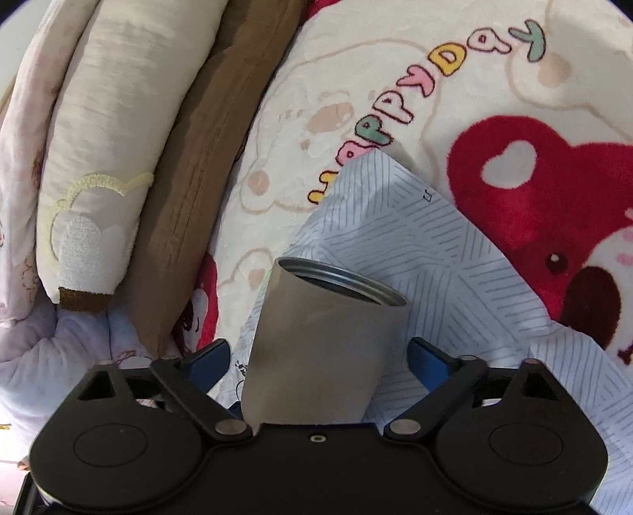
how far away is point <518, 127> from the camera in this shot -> about 13.7 cm
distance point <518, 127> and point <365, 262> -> about 14.0 cm
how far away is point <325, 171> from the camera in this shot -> about 24.3 cm
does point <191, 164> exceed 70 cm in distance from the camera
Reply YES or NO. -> NO
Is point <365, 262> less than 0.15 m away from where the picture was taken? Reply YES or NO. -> NO
